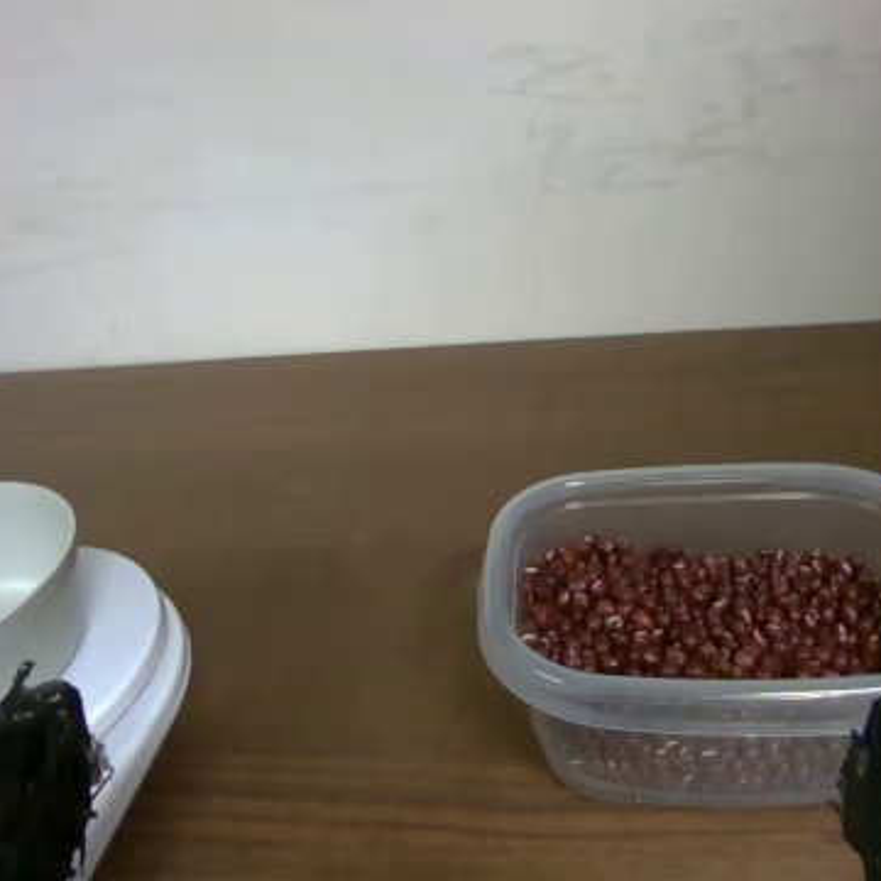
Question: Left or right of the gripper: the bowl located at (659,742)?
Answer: right

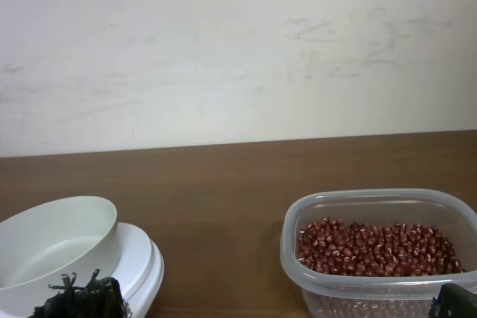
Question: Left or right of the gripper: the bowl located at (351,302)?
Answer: right

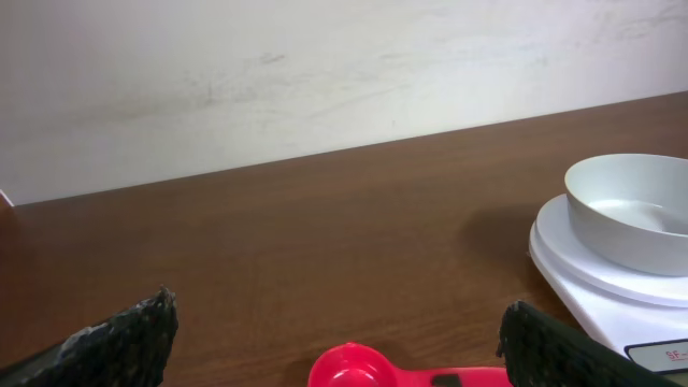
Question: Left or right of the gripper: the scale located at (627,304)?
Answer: right

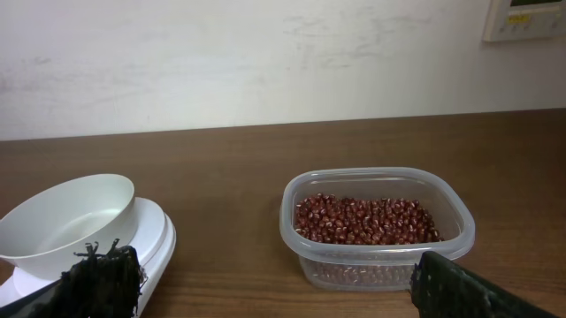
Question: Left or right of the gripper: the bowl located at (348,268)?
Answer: right

